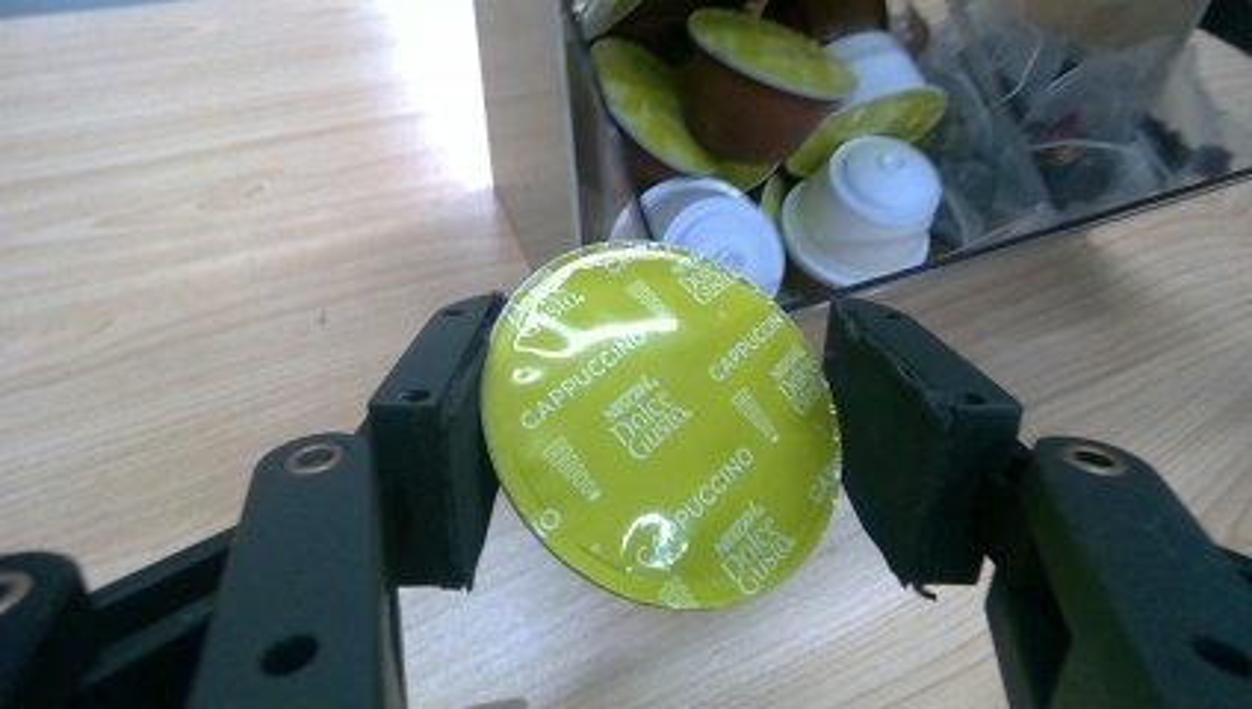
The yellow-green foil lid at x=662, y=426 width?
About 1.8 inches.
